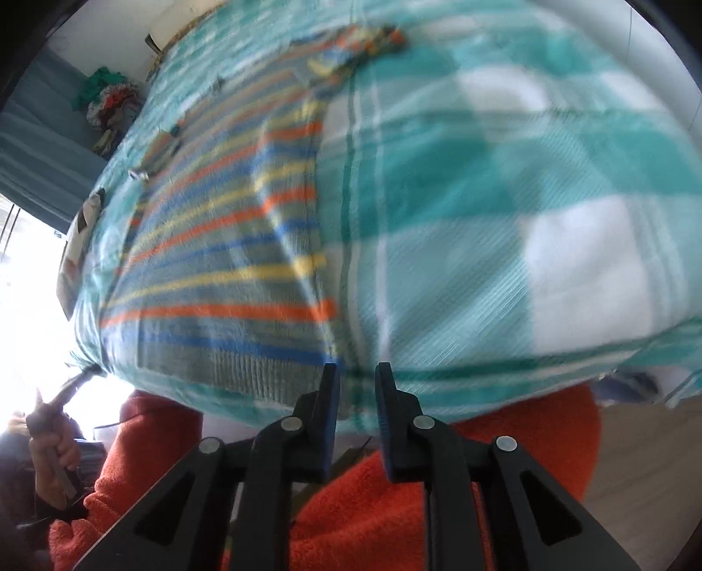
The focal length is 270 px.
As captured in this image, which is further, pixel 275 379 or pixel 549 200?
pixel 275 379

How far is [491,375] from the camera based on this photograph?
102 millimetres

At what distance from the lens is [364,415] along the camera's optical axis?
0.125 meters

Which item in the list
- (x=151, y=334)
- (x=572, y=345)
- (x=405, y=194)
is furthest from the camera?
(x=151, y=334)

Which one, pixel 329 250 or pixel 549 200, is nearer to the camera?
pixel 549 200

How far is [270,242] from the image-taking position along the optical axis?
0.164m

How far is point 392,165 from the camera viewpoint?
0.493ft

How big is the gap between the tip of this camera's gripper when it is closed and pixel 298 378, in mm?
37

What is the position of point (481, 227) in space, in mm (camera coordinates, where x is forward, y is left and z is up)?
(118, -61, 36)

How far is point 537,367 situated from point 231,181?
254mm

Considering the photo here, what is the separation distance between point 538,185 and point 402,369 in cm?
12.1

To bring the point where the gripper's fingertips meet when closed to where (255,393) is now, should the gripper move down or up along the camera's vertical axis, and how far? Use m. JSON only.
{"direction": "down", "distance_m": 0.021}

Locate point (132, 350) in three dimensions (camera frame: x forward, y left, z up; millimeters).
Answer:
(208, 235, -52)

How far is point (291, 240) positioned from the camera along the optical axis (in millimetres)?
159

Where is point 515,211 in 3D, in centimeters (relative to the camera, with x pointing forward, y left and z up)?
(11.2, -8.0, 4.5)

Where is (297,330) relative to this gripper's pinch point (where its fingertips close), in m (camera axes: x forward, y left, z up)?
(0.017, 0.033, 0.020)

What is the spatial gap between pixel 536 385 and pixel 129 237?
18.89 inches

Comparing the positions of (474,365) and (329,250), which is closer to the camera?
(474,365)

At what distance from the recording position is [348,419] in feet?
0.418

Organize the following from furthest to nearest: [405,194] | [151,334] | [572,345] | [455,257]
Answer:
1. [151,334]
2. [405,194]
3. [455,257]
4. [572,345]

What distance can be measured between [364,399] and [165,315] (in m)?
0.187

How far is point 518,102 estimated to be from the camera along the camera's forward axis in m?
0.128

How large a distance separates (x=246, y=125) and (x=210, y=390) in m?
0.261

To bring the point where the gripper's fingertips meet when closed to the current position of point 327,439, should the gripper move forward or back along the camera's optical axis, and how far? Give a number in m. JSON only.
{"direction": "back", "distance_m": 0.055}

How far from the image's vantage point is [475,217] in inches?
4.75

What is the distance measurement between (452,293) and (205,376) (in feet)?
0.556

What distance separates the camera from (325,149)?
0.180 meters
